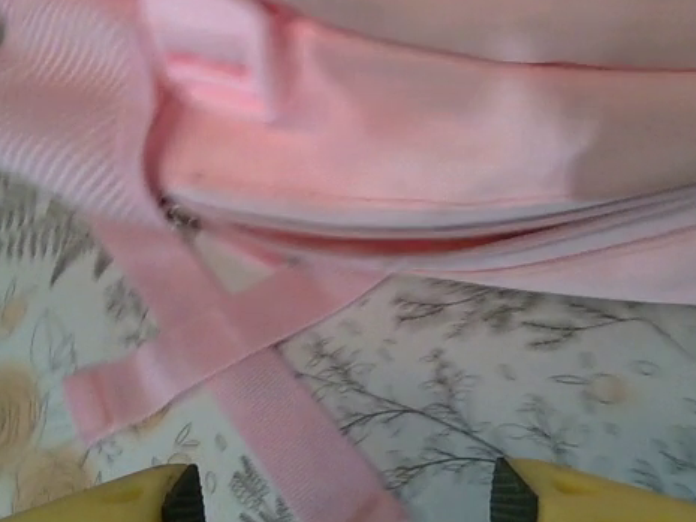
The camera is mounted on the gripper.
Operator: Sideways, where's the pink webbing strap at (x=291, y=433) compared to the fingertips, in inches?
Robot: 0.6 in to the left.
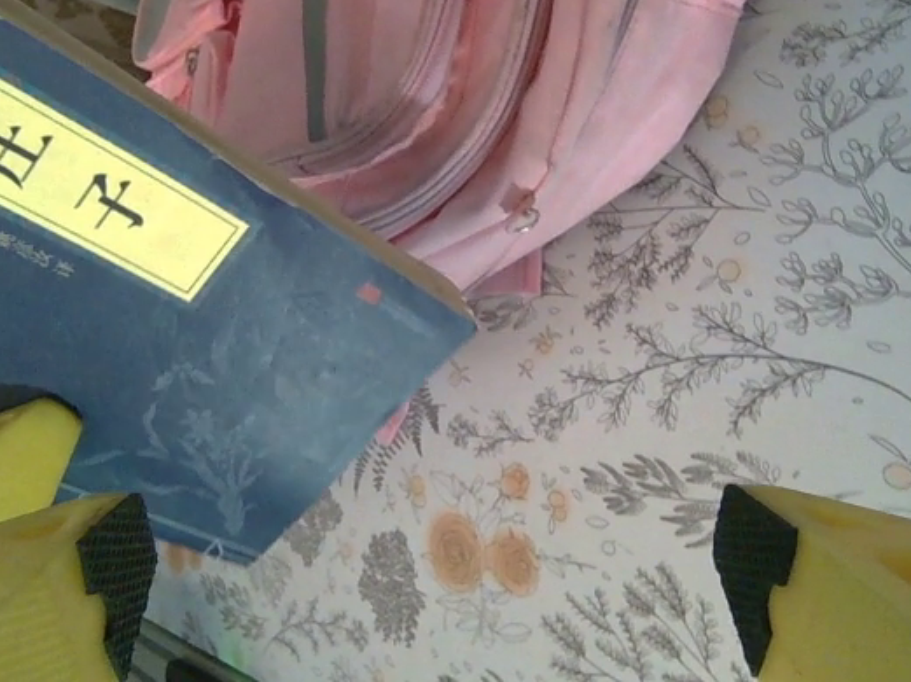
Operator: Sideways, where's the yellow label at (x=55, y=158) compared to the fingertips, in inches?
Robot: 3.6 in to the left.
